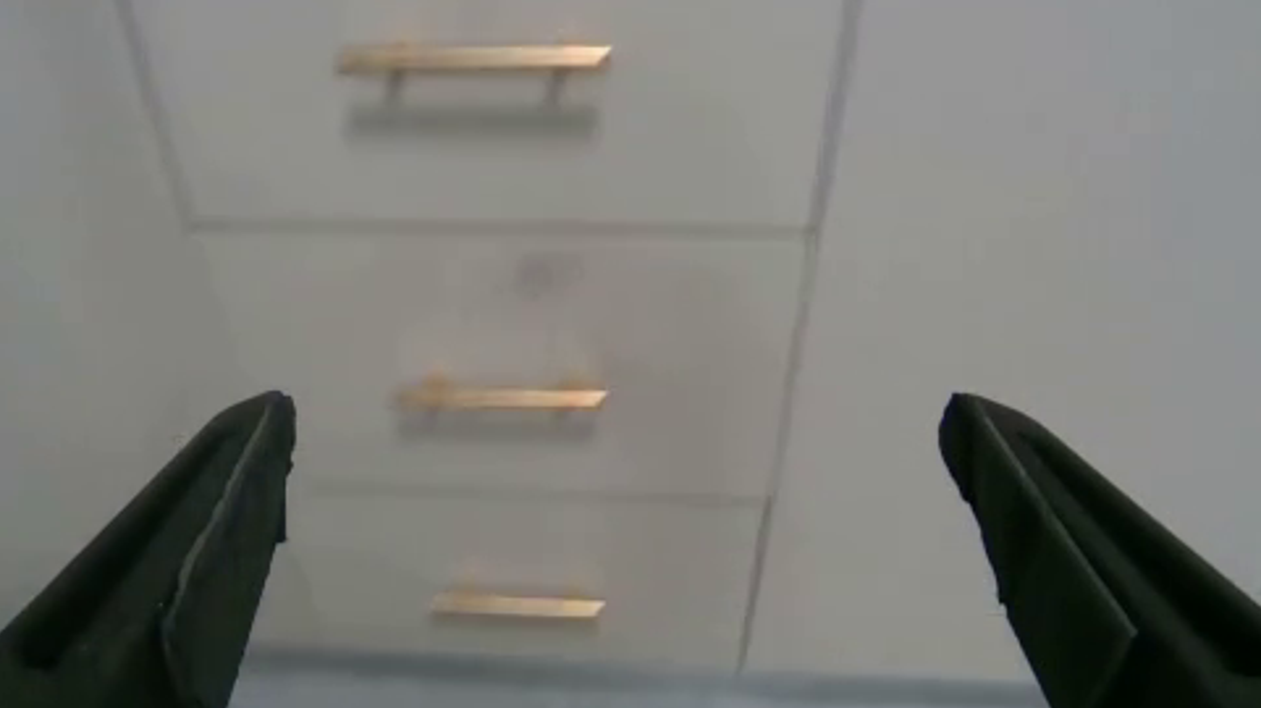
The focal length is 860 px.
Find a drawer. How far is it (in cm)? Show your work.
Pixel: (664, 137)
Endpoints: (158, 95), (824, 95)
Size in pixels = 824 - 158 = 666 px
Actual size ~ 38.4 cm
Distance from the camera = focal length * actual size / size in pixels = 860 * 38.4 / 666 = 49.6 cm
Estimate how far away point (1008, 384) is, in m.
0.579
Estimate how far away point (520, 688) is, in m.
0.897
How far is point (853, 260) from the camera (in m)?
0.530
